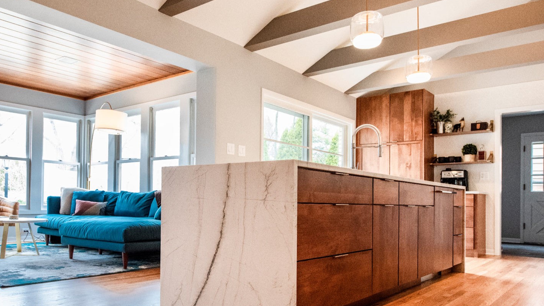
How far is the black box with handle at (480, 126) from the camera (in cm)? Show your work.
Endpoints: (470, 126), (488, 125)
Actual size ≈ 24.3 cm
Size in the image = √((488 − 470)² + (126 − 125)²) = 18 px
Focal length ≈ 430 px
Depth = focal length × actual size / size in the image = 430 × 24.3 / 18 = 580.5 cm
